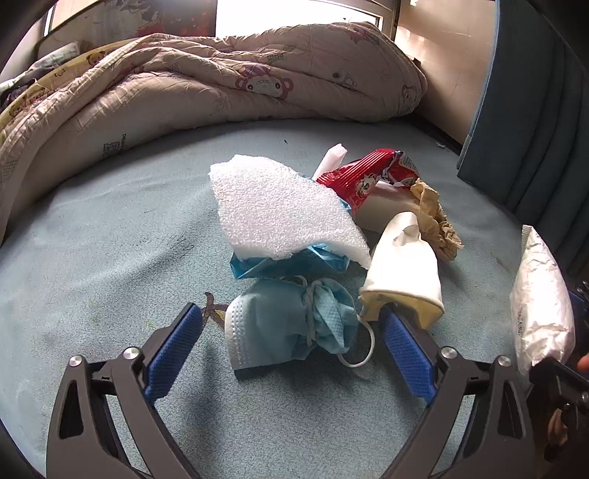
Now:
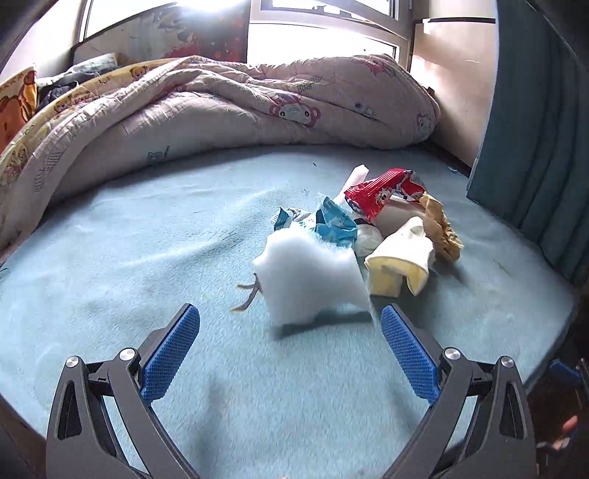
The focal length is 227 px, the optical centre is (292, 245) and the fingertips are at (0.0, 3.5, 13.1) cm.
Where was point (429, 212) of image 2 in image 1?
[424, 205]
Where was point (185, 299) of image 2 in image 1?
[132, 328]
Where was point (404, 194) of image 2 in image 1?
[392, 180]
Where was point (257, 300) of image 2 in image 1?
[209, 330]
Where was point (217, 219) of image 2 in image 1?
[167, 219]
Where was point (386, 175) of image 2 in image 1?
[369, 159]
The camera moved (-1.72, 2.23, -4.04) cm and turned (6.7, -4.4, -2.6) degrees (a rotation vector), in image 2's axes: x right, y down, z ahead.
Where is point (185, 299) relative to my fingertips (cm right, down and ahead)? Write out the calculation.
Same point in image 1: (132, 328)
Lens distortion: too large to triangulate
Estimated depth ≈ 15.2 cm
Right of the camera ≈ -7.9 cm
Down from the camera ≈ 4.0 cm
From the fingertips = (right, down, depth) - fingertips = (-7.9, 4.0, 15.2) - (0.0, 3.5, 13.1) = (-7.9, 0.5, 2.1) cm
If I closed now, would that point be between the fingertips? no
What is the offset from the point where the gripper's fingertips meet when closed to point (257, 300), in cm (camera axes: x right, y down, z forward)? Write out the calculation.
Same point in image 1: (209, 330)
Lens distortion: too large to triangulate
Estimated depth ≈ 15.7 cm
Right of the camera = (x - centre x) * depth / focal length = (257 - 292) * 15.7 / 227 = -2.4 cm
Down from the camera = (y - centre y) * depth / focal length = (300 - 245) * 15.7 / 227 = 3.8 cm
From the fingertips = (right, down, depth) - fingertips = (-2.4, 3.8, 15.7) - (0.0, 3.5, 13.1) = (-2.4, 0.3, 2.6) cm
If I closed now, would that point be between the fingertips? no
